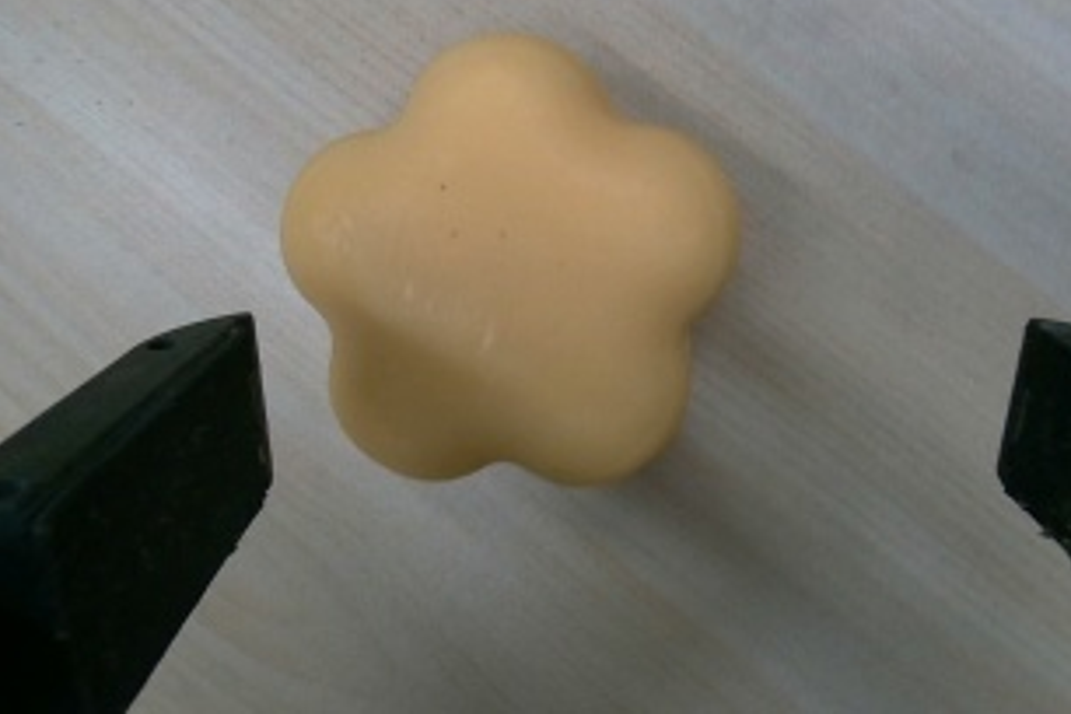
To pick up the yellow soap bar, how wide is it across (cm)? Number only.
6.0
